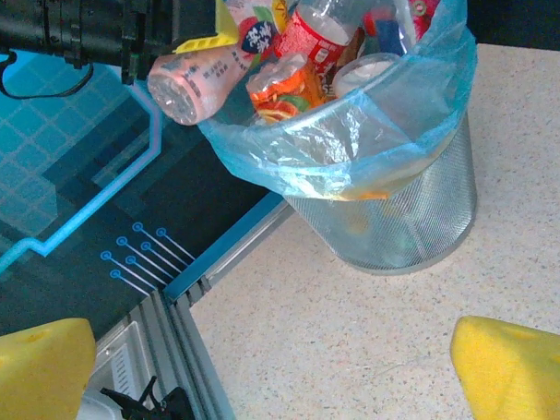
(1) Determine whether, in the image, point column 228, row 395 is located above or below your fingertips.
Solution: below
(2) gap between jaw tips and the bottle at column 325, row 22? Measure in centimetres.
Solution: 32.5
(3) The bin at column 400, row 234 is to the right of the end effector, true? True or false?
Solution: true
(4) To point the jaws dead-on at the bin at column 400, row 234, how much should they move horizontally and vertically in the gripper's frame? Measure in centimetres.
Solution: 14.3 right, 13.2 down
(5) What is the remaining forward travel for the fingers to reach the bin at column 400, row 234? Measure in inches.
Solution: 10.5
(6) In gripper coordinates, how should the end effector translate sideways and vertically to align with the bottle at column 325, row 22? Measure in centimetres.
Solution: 5.3 right, 7.4 up
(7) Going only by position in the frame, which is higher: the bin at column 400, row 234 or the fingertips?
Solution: the bin at column 400, row 234
